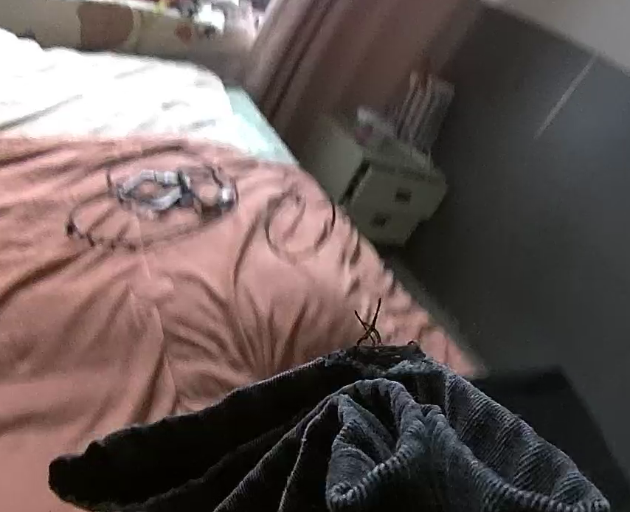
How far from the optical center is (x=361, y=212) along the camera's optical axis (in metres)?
1.57

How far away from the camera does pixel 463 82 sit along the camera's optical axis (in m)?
1.66

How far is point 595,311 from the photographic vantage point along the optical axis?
46.79 inches

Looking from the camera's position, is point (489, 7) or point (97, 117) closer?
point (97, 117)

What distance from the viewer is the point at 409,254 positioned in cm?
181.4

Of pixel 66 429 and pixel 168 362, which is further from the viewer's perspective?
pixel 168 362

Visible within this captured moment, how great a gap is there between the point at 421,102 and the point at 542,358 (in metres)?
1.02

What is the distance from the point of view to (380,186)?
152.8 centimetres

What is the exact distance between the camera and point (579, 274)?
124.5 centimetres

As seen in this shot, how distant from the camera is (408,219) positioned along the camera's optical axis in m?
1.70

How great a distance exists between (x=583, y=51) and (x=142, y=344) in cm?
156.3

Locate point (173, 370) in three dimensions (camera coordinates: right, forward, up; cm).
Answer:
(-16.0, 48.0, -11.8)

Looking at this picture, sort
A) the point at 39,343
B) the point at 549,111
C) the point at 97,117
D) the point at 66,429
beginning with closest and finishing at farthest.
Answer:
the point at 66,429
the point at 39,343
the point at 97,117
the point at 549,111

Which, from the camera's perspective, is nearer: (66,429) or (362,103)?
(66,429)

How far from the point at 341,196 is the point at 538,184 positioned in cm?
65.7

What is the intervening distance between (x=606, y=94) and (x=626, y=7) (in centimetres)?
36.8

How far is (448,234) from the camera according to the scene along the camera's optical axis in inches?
65.65

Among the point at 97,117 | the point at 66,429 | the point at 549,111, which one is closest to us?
the point at 66,429

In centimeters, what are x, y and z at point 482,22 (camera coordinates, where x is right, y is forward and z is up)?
(60.3, 159.9, 98.3)

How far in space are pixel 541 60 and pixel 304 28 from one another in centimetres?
82.1

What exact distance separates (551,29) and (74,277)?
1.64 meters

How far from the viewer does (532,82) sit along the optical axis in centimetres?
142.5

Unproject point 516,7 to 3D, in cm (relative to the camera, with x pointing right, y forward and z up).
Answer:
(70.0, 148.1, 101.9)
